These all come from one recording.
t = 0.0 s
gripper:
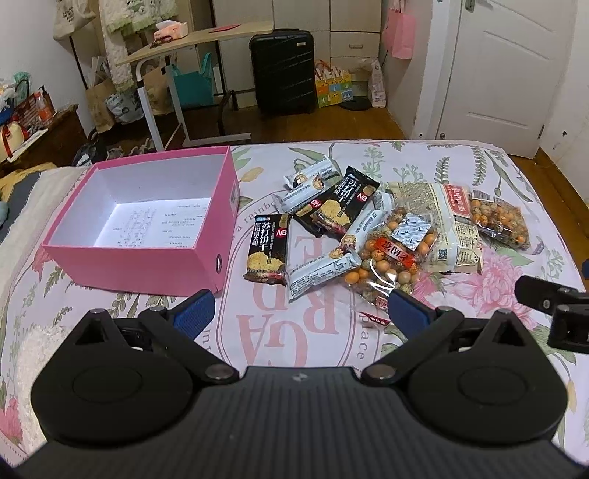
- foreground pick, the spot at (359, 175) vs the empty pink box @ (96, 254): empty pink box @ (96, 254)
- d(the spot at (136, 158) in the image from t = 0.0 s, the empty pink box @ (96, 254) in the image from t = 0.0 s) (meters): 0.20
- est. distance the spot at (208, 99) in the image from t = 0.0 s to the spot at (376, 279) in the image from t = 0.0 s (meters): 1.58
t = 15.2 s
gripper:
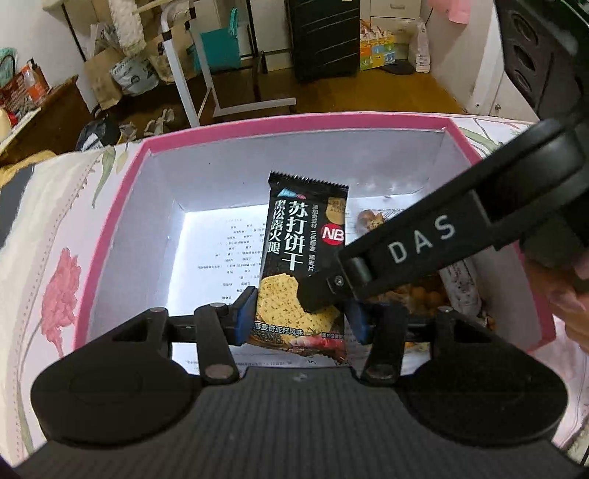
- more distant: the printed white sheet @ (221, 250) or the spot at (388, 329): printed white sheet @ (221, 250)
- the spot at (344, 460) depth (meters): 0.03
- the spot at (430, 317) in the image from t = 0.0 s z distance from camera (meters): 0.10
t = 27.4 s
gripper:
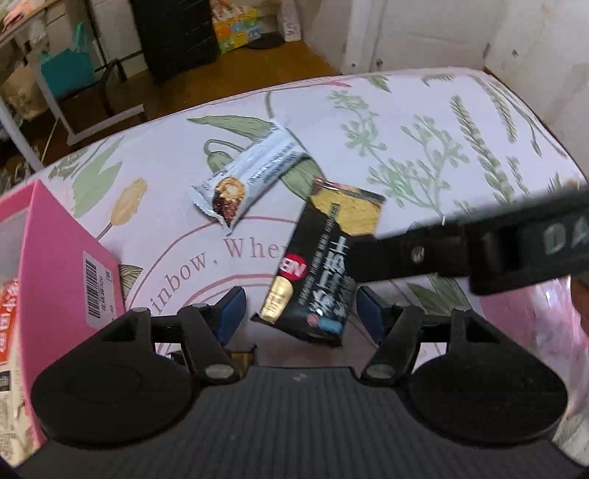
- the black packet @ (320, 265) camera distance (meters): 0.17
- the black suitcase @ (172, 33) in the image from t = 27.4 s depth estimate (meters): 0.92
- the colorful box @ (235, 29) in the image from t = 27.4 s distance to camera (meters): 1.15
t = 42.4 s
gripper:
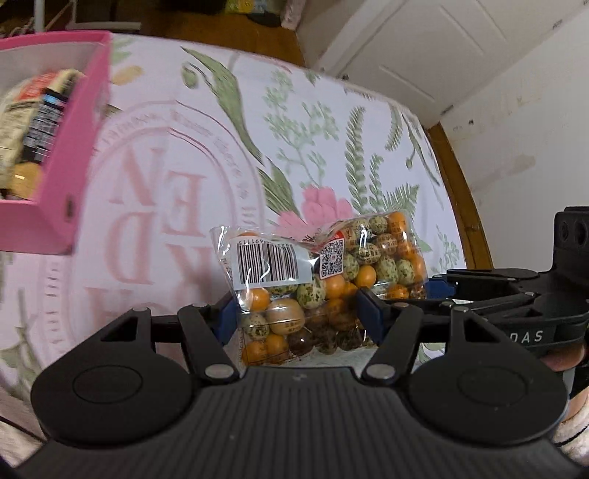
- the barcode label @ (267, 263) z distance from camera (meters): 0.14
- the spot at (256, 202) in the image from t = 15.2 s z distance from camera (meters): 0.29
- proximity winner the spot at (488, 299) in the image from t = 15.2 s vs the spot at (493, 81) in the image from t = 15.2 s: spot at (488, 299) in the image from t = 15.2 s
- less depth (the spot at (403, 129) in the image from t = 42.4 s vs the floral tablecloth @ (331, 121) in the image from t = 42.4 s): floral tablecloth @ (331, 121) in the image from t = 42.4 s
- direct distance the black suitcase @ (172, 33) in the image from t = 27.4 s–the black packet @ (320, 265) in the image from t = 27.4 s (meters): 1.31
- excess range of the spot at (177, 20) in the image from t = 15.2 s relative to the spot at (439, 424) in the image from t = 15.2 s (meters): 0.95
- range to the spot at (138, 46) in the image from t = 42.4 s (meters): 0.32
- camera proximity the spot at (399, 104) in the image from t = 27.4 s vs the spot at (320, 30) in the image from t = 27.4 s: spot at (399, 104) in the image from t = 27.4 s
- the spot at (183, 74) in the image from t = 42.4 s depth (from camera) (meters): 0.33
